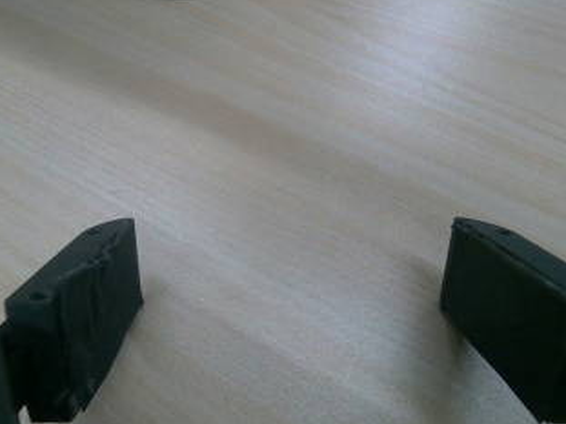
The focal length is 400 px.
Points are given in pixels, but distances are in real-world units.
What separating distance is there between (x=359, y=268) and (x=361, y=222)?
1.4 centimetres

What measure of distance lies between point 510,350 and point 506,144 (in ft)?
0.283

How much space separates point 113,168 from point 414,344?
102 millimetres

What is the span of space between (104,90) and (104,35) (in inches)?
1.20

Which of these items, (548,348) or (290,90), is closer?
(548,348)

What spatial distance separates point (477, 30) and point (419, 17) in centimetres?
2.3

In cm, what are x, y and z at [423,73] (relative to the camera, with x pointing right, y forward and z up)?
(5.2, 15.1, 5.2)

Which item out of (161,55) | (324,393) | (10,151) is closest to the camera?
(324,393)

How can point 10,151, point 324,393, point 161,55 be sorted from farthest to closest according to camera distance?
point 161,55 → point 10,151 → point 324,393

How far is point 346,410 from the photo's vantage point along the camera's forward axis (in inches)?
3.76

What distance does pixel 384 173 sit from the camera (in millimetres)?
128

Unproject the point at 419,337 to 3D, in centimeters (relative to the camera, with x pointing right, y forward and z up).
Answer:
(3.5, 10.5, -3.3)

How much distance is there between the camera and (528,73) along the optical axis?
0.153 meters

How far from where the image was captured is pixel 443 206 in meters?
0.124

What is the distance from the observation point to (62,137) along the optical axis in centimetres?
12.8

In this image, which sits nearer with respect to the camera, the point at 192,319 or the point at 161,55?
the point at 192,319

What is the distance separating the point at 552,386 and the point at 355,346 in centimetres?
4.6

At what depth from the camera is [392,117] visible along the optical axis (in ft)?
0.458

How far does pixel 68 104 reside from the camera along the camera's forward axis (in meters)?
0.135

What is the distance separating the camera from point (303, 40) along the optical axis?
0.156 meters

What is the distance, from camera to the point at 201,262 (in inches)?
4.35

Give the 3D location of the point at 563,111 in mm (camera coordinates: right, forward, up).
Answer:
(98, 145, 35)
